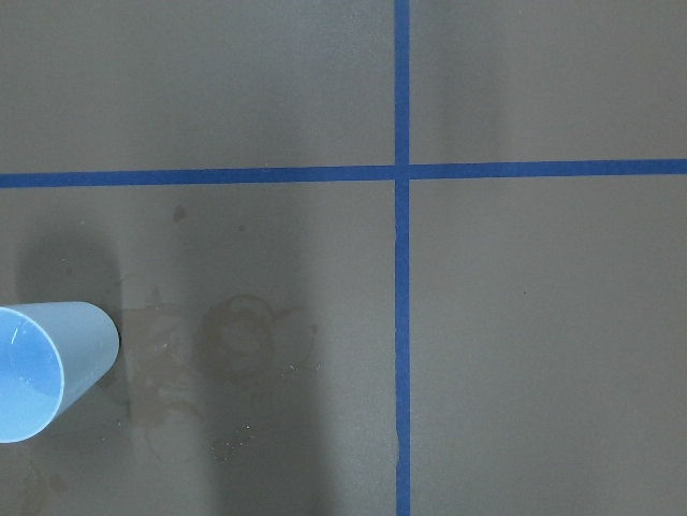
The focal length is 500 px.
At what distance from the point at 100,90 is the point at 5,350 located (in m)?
0.185

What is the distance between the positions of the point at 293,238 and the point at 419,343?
0.113 meters

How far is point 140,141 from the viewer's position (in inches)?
13.49

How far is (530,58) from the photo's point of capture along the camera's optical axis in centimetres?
32.6

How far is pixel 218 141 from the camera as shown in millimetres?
340

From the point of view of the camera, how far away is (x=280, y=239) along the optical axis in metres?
0.342

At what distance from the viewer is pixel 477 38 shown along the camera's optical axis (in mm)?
326

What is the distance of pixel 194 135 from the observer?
1.117ft

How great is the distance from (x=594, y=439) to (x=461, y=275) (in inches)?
5.76

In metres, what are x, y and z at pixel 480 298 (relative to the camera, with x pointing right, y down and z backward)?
(0.093, 0.029, -0.338)

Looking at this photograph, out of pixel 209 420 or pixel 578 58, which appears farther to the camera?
pixel 209 420

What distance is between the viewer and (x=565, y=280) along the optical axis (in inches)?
13.18

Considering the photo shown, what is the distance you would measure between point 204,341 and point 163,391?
48 millimetres

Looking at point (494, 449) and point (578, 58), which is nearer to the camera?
point (578, 58)

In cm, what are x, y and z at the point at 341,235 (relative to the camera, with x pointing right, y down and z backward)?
(-0.1, -1.4, -34.0)

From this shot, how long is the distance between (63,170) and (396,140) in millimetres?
233

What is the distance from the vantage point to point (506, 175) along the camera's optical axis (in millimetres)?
332

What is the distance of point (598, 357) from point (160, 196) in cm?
32.1

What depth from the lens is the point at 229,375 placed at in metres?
0.351

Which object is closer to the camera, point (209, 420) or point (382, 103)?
point (382, 103)

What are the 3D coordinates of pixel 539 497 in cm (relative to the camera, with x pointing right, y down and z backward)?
(13.7, 16.9, -34.6)
